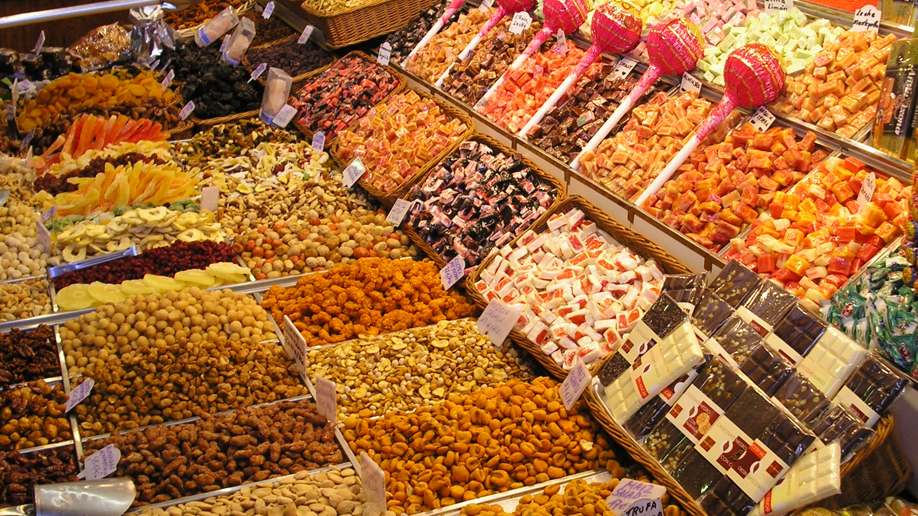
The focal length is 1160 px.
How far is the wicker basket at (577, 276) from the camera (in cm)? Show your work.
Edges: (655, 244), (540, 363)
True size ≈ 26.0 cm
Size in pixels = √((655 - 540)² + (363 - 244)²) = 165 px
Depth = focal length · true size / size in pixels = 1160 · 26.0 / 165 = 182.8 cm
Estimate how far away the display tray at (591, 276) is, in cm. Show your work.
Edges: (634, 231), (532, 354)
True size ≈ 25.1 cm
Size in pixels = √((634 - 532)² + (354 - 231)²) = 160 px
Depth = focal length · true size / size in pixels = 1160 · 25.1 / 160 = 182.0 cm
